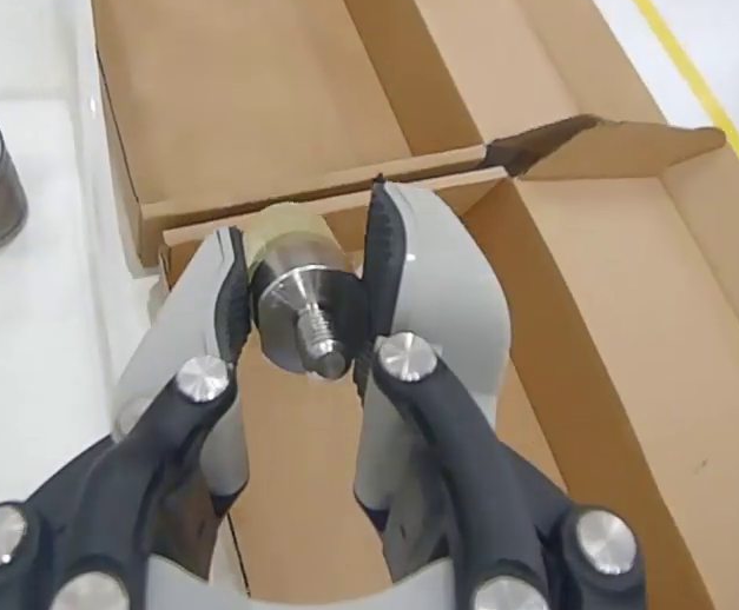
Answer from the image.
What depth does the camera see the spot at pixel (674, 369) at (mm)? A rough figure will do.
367
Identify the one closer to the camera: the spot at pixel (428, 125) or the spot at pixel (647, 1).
spot at pixel (428, 125)
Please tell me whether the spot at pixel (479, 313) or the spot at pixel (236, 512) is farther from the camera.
spot at pixel (236, 512)
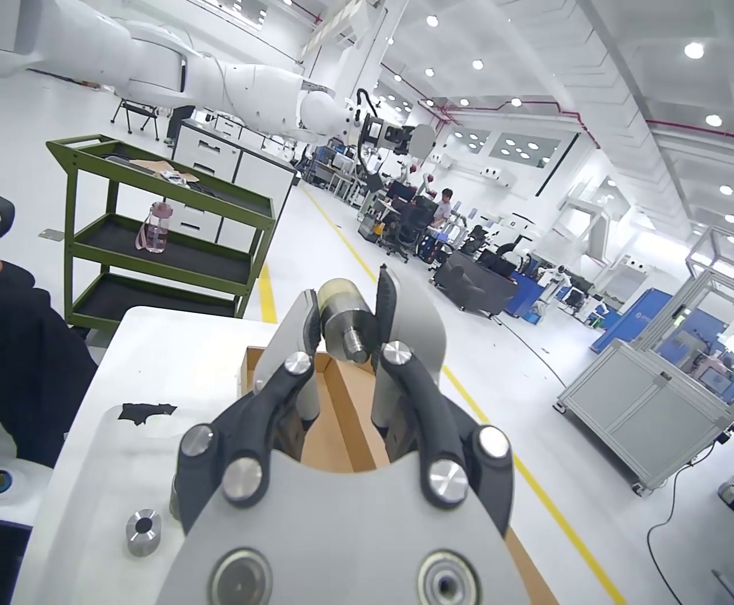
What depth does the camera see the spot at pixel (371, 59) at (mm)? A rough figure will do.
3834
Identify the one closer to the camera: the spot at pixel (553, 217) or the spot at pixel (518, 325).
spot at pixel (518, 325)
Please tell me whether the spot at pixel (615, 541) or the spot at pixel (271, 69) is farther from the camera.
spot at pixel (615, 541)
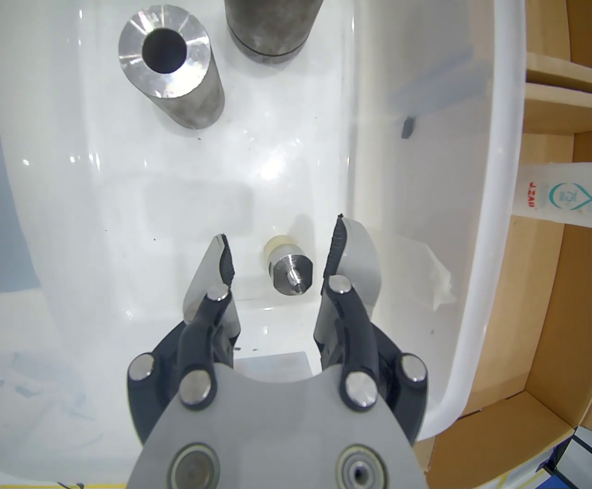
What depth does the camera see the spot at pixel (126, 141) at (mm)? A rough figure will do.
134
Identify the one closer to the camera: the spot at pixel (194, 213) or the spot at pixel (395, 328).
spot at pixel (395, 328)
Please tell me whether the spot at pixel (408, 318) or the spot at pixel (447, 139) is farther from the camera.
spot at pixel (408, 318)
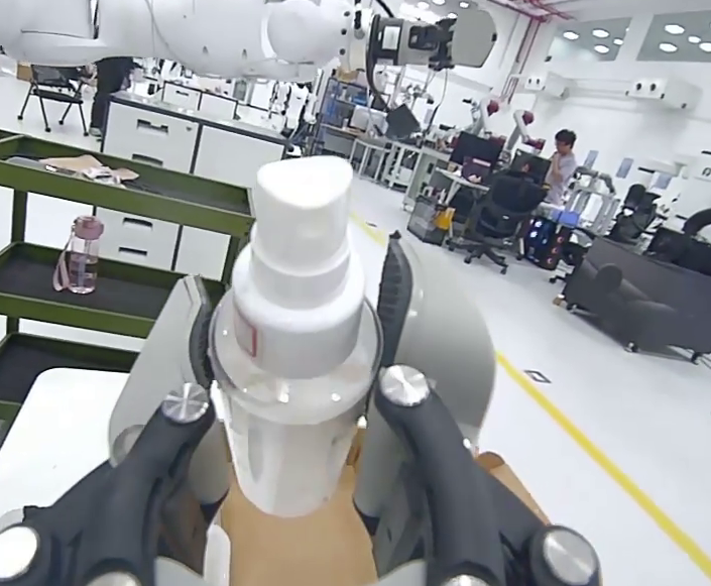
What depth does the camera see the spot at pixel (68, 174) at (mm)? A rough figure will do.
949
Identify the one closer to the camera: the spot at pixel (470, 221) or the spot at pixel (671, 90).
spot at pixel (470, 221)
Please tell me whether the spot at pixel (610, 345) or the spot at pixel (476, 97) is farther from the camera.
spot at pixel (476, 97)
